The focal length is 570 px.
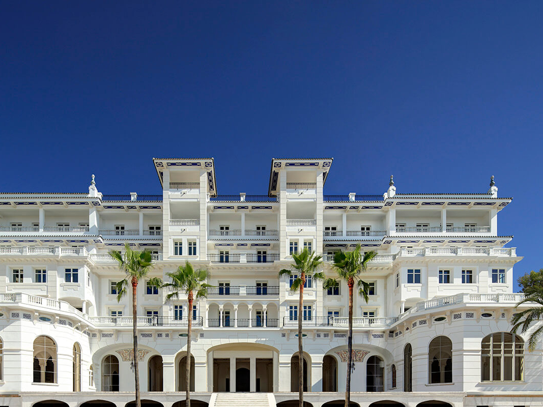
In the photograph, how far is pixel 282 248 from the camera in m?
53.9

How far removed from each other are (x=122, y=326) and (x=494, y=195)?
123 ft

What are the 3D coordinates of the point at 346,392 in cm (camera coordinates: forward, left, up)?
(3862, -499, -1261)

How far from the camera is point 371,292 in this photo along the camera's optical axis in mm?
55525

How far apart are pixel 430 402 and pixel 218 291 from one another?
21.1m

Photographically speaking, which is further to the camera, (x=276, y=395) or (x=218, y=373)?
(x=218, y=373)

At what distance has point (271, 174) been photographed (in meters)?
58.2

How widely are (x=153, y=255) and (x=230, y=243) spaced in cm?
748

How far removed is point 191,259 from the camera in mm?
52914

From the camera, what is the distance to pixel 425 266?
51.0 metres

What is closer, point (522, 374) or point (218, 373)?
point (522, 374)

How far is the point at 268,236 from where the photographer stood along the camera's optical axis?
55.6m

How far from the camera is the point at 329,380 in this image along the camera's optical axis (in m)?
54.0

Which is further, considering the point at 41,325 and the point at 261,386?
the point at 261,386

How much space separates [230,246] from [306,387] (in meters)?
14.8

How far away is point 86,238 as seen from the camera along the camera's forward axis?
52.3m

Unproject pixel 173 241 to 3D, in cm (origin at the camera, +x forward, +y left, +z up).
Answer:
(5363, 927, -362)

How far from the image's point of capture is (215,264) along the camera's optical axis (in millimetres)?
53318

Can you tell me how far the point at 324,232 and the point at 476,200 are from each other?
14.8m

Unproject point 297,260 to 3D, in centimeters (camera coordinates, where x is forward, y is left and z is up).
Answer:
(4060, -183, -404)

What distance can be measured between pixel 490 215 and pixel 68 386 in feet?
136
